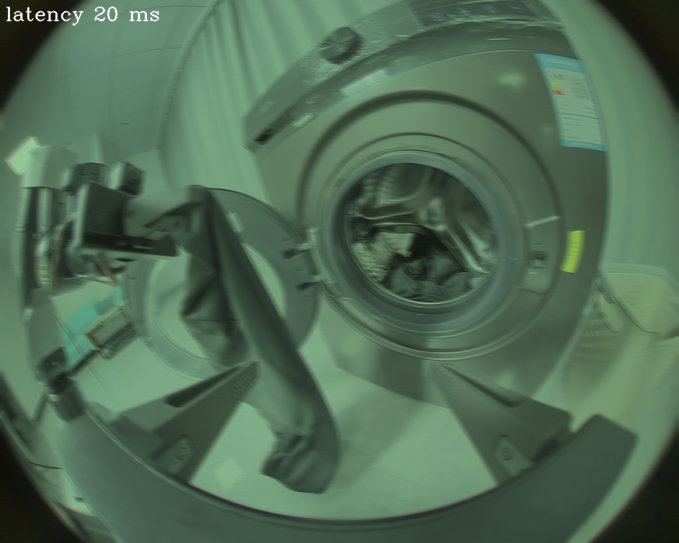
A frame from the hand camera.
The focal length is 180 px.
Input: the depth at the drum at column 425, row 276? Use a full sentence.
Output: The estimated depth of the drum at column 425, row 276 from the camera is 49.2 centimetres.
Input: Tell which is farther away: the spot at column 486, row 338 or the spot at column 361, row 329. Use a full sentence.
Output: Looking at the spot at column 486, row 338 and the spot at column 361, row 329, the one further back is the spot at column 361, row 329.
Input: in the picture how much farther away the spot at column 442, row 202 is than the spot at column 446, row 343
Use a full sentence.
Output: The camera's distance to the spot at column 442, row 202 is greater than its distance to the spot at column 446, row 343 by 13.2 centimetres.
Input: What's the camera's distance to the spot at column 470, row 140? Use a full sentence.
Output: From the lens, the spot at column 470, row 140 is about 15.5 centimetres away.
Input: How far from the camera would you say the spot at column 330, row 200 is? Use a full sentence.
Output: The z-distance from the camera to the spot at column 330, row 200 is 30.7 centimetres.
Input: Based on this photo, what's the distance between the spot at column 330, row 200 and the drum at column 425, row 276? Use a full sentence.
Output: The straight-line distance between the spot at column 330, row 200 and the drum at column 425, row 276 is 34.6 centimetres.
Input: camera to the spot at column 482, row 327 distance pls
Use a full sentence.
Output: The spot at column 482, row 327 sits 24.9 centimetres from the camera.
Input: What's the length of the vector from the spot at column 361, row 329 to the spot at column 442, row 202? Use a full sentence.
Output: Between the spot at column 361, row 329 and the spot at column 442, row 202, the distance is 39.2 centimetres.
